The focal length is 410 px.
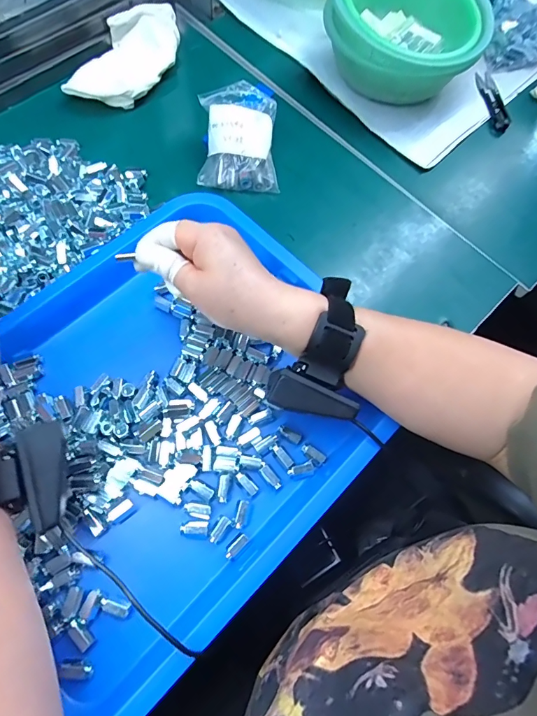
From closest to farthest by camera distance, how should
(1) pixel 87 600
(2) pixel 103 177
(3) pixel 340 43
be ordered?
(1) pixel 87 600 < (2) pixel 103 177 < (3) pixel 340 43

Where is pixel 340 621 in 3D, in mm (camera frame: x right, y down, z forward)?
(48, 176, 275)

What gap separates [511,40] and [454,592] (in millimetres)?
668

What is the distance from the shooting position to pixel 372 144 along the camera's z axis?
48.7 centimetres

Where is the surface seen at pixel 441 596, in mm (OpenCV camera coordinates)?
(106, 145, 251)

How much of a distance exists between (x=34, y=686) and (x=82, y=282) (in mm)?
302

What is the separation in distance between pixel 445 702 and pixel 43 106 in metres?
0.62

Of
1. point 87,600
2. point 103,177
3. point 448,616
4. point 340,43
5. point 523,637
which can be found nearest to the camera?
point 523,637

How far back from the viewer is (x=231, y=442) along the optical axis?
350mm

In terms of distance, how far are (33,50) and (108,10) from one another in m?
0.10

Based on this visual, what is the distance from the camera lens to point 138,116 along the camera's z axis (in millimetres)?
488

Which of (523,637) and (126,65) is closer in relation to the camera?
(523,637)

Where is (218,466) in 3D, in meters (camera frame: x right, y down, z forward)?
(-0.041, 0.090, 0.341)

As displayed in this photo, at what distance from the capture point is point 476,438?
308 millimetres

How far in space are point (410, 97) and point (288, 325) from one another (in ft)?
1.26

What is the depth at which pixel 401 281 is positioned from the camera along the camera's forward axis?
429mm

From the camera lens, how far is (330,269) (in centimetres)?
42.7

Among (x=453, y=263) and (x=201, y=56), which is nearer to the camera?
(x=453, y=263)

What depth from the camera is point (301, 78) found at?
513 millimetres

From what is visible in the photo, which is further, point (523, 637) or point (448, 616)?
point (448, 616)

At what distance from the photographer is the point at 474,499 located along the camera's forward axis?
53.7 cm

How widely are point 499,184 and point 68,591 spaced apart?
1.955 feet

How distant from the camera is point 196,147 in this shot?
46.9 cm
